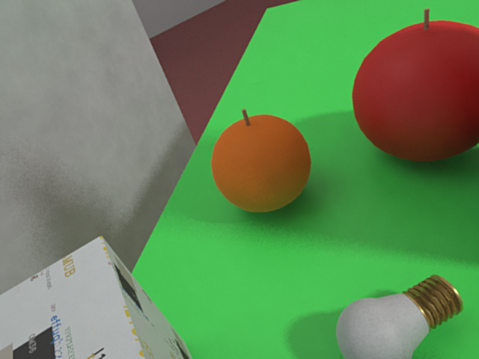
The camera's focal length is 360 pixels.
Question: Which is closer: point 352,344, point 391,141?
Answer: Point 352,344.

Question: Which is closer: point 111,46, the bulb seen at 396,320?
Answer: The bulb seen at 396,320.

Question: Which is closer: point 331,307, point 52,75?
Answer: Point 331,307.

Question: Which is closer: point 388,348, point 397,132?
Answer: Point 388,348.

